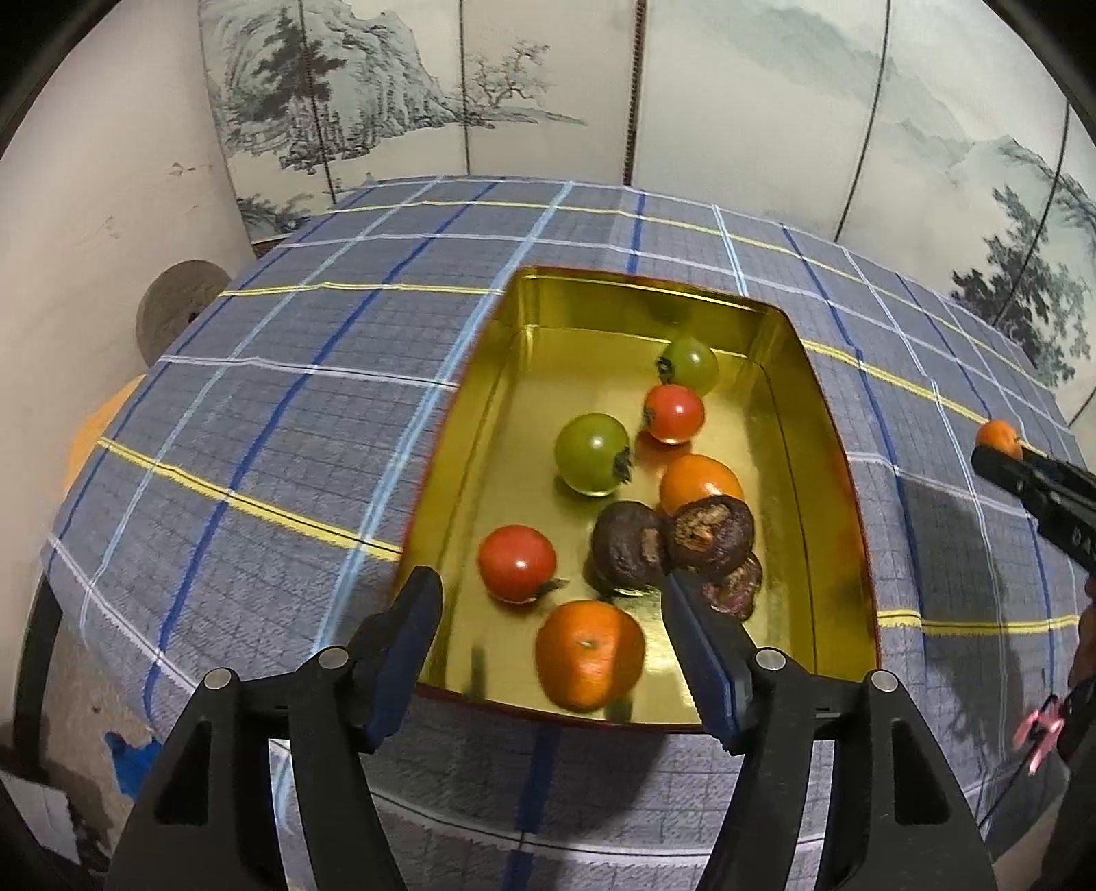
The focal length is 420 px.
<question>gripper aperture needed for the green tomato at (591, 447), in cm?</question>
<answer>3.3 cm.</answer>
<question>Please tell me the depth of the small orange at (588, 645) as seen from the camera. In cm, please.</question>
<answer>13.0 cm.</answer>
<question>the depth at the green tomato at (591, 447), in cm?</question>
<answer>18.0 cm.</answer>
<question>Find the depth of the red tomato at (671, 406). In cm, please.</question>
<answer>20.4 cm.</answer>
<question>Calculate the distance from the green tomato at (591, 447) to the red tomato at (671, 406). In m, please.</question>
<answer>0.054 m.</answer>
